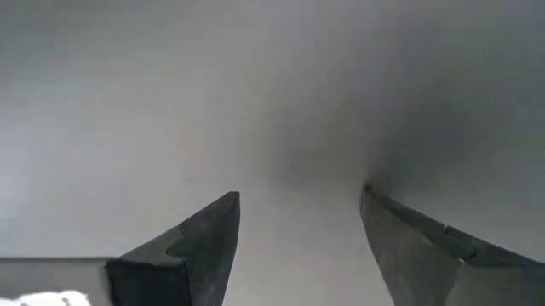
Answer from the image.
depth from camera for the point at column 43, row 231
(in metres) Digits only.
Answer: 0.223
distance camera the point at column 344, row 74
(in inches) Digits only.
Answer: 4.0
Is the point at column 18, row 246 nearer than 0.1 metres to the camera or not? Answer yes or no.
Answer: No
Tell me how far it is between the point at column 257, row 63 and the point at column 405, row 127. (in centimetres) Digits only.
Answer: 6.2
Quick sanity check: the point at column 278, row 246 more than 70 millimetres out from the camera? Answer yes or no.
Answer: Yes
